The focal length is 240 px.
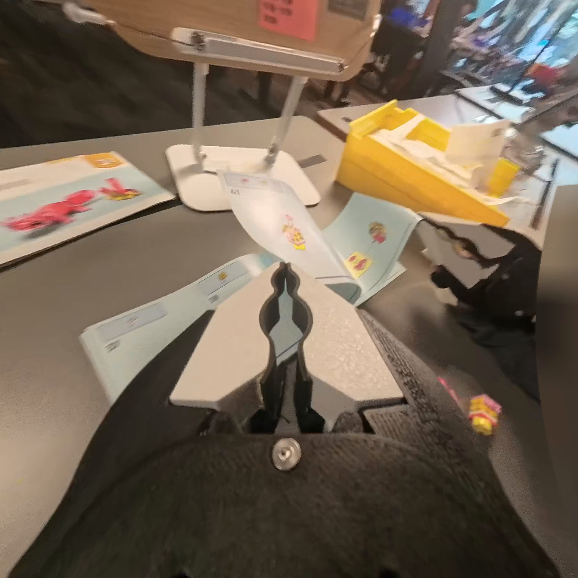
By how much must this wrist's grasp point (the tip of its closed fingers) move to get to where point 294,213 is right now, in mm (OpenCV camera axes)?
(5, -54, 68)

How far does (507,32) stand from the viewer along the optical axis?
12.188 feet

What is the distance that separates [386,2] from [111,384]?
465.0cm

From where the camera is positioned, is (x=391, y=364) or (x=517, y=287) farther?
(x=517, y=287)

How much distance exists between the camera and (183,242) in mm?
296

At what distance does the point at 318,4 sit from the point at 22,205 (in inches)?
15.67

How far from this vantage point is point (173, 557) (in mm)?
38

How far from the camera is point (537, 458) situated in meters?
0.259

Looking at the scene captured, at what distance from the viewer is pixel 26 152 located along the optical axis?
30.8cm

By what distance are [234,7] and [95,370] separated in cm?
35.8

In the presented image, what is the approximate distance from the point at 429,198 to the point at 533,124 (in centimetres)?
80.7

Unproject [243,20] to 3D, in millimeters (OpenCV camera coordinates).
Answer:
(-46, -273, 246)

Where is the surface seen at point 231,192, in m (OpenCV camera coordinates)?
(-0.049, -0.082, 0.207)

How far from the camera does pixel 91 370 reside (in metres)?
0.198

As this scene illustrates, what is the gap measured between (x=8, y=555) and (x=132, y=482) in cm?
19.6

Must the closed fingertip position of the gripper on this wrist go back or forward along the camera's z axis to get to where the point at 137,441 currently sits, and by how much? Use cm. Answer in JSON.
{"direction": "back", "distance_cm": 9.7}

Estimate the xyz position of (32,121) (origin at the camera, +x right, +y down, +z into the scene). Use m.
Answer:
(-1.420, -0.927, 1.340)

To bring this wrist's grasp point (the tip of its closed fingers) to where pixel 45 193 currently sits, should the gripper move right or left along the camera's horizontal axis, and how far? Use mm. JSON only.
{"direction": "left", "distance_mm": 278}

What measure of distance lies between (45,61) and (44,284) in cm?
268.3

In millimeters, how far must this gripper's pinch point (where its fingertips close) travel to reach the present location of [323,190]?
348

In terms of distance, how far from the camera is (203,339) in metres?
0.083

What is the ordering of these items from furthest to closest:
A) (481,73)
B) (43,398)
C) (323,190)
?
(481,73), (323,190), (43,398)

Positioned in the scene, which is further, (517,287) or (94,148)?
(94,148)

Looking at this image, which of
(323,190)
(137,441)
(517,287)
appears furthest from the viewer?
(323,190)

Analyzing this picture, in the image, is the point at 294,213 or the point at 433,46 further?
the point at 433,46

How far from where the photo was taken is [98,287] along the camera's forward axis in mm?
238

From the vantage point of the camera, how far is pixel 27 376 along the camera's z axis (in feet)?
0.607
